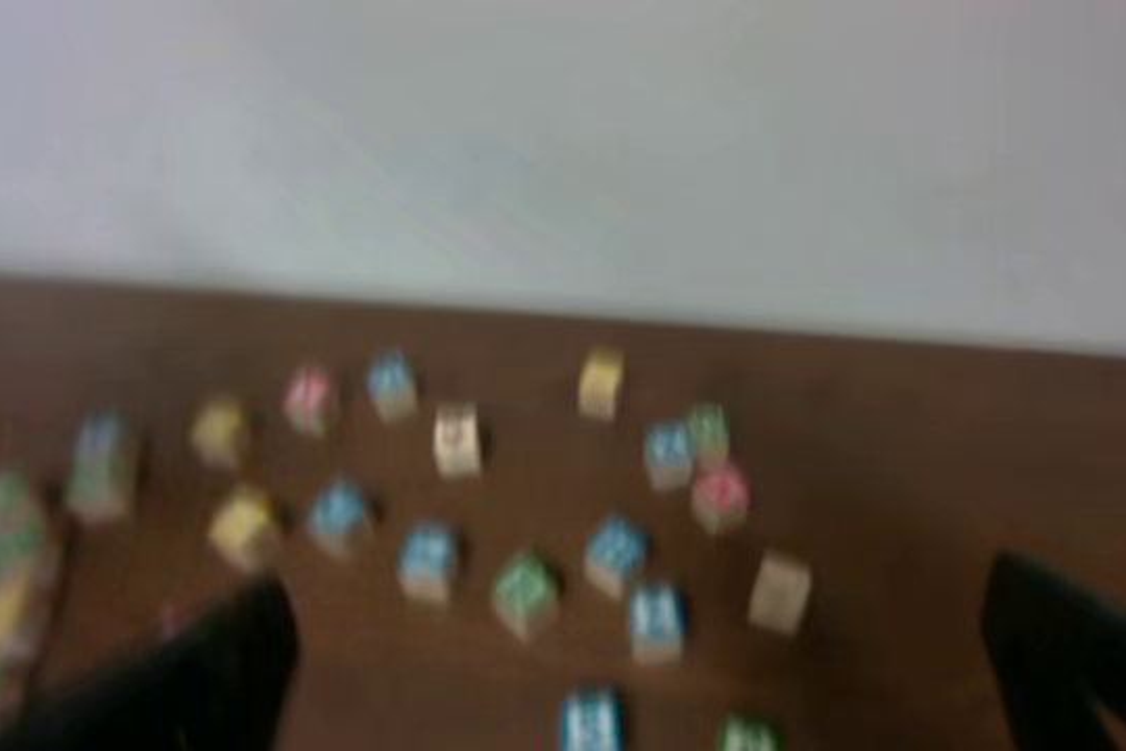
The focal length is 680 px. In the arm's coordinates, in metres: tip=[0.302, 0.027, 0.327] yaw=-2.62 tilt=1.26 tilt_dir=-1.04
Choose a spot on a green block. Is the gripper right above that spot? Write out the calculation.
Green block: at (526, 585)
Spot straight below the gripper: below the image
Gap right in the image ≈ -0.069 m
Gap up in the image ≈ 0.178 m
Image right, in the arm's axes = (cos(yaw), sin(yaw)) = (cos(-2.62), sin(-2.62)) = (-0.867, -0.498)
Image up, in the arm's axes = (-sin(yaw), cos(yaw)) = (0.498, -0.867)
Move = gap right * image right + gap up * image up = -0.069 * (-0.867, -0.498) + 0.178 * (0.498, -0.867) = (0.148, -0.120) m
Goal = tip + move = (0.302, 0.027) + (0.148, -0.120) = (0.450, -0.093) m
Length of the move = sqrt(0.148^2 + (-0.120)^2) = 0.191 m
Lined up (within 0.02 m)? 0.191 >= 0.02, so no
